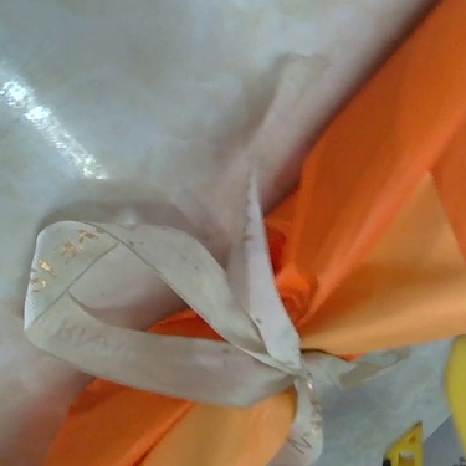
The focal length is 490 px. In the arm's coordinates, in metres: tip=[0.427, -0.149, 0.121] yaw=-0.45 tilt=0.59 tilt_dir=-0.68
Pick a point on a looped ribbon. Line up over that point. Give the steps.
Looped ribbon: at (75, 323)
Where the gripper would land: (44, 137)
Error right in the image ≈ -0.005 m, after correcting for the viewing angle (in raw pixels, the point is right of the landing spot)
Error up in the image ≈ -0.084 m
Image right, in the arm's axes = (cos(yaw), sin(yaw)) = (cos(-0.45), sin(-0.45)) = (0.900, -0.435)
Image up, in the arm's axes = (-sin(yaw), cos(yaw)) = (0.435, 0.900)
Move = error right * image right + error up * image up = -0.005 * (0.900, -0.435) + (-0.084) * (0.435, 0.900) = (-0.041, -0.073) m
Goal = tip + move = (0.427, -0.149) + (-0.041, -0.073) = (0.386, -0.222) m
Distance to move = sqrt((-0.041)^2 + (-0.073)^2) = 0.084 m
Lined up before moving (within 0.02 m)? 0.084 >= 0.02, so no
